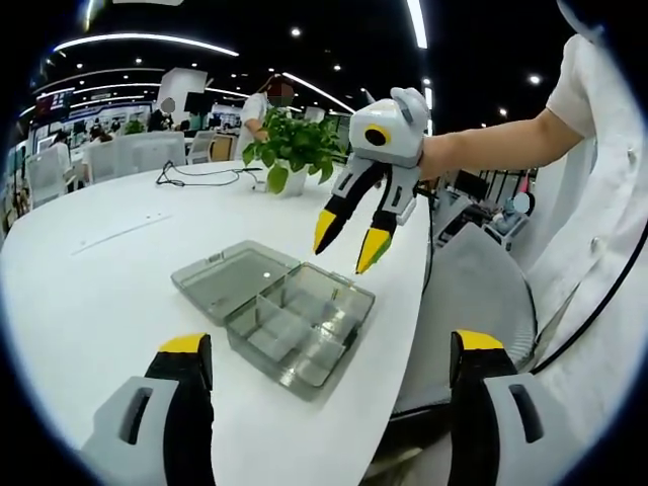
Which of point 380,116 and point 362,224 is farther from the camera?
point 362,224

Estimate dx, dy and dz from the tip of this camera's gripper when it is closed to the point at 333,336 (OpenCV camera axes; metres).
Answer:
(0.003, 0.064, 0.142)

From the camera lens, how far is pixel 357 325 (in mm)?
228

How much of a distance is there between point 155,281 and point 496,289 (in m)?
0.518

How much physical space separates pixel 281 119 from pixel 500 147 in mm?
657

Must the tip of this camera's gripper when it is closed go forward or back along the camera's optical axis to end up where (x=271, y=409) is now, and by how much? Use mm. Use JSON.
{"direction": "forward", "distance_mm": 37}

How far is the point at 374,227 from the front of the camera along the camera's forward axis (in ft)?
0.687

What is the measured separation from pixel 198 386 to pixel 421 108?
0.258 m

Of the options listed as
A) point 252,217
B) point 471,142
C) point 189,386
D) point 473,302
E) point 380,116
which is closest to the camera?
point 189,386

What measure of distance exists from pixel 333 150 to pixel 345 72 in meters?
4.434

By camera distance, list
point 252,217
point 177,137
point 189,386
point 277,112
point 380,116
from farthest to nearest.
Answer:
point 177,137
point 277,112
point 252,217
point 380,116
point 189,386

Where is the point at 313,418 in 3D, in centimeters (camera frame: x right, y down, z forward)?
(-1.5, 17.0, 15.3)

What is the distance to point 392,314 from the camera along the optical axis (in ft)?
1.052

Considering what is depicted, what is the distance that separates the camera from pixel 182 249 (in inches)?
12.99

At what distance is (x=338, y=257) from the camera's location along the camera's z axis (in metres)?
0.442

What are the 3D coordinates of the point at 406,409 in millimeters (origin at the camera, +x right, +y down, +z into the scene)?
(83, 179, 165)

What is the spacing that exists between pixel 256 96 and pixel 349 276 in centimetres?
163.6

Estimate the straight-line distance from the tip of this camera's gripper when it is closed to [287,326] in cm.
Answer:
12.2

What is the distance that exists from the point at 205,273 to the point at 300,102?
239.38 inches

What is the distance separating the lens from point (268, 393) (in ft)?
0.551

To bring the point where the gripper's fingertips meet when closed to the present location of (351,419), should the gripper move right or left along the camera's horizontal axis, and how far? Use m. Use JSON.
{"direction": "right", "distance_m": 0.020}

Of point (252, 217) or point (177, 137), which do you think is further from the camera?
point (177, 137)

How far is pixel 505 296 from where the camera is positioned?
0.216m

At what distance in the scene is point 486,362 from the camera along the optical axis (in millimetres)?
60

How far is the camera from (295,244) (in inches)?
17.70

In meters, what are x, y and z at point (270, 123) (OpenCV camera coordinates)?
(-0.203, -0.420, 0.650)

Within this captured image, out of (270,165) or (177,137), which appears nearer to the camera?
(270,165)
